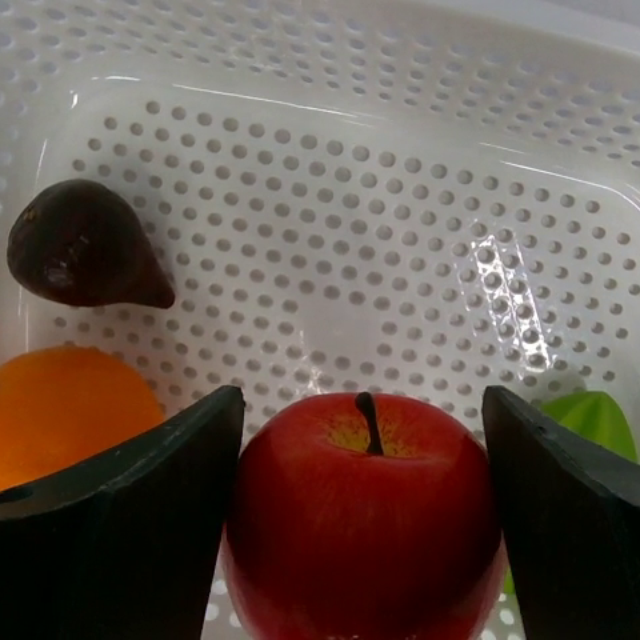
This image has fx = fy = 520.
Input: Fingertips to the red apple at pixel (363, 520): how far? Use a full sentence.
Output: From the end effector fingertips to the red apple at pixel (363, 520) it is 5.3 cm.
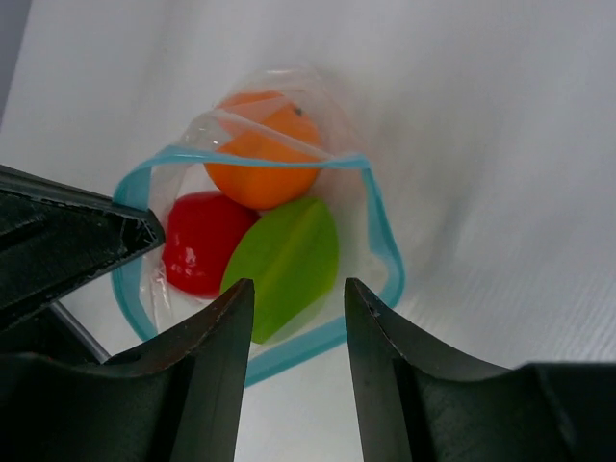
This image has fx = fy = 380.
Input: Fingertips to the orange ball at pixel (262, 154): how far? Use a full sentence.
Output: From the end effector fingertips to the orange ball at pixel (262, 154) it is 9.4 cm.
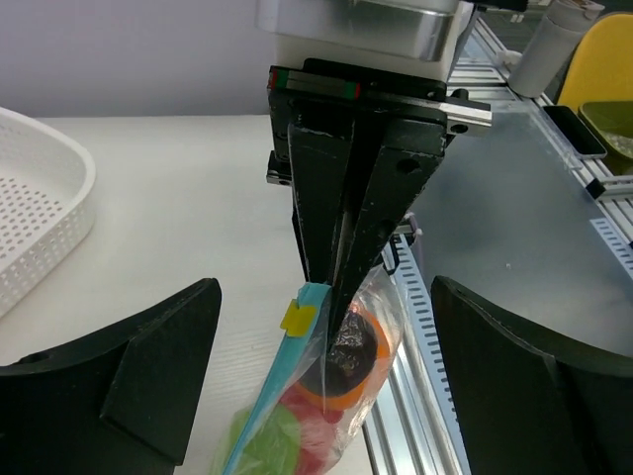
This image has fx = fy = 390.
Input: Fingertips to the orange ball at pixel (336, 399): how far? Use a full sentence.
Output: From the end effector fingertips to the orange ball at pixel (336, 399) it is 9.0 cm.
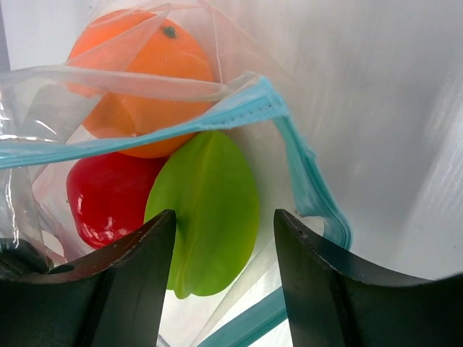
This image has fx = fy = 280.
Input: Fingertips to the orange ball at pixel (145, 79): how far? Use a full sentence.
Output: From the end effector fingertips to the orange ball at pixel (145, 79) it is 7.7 cm.
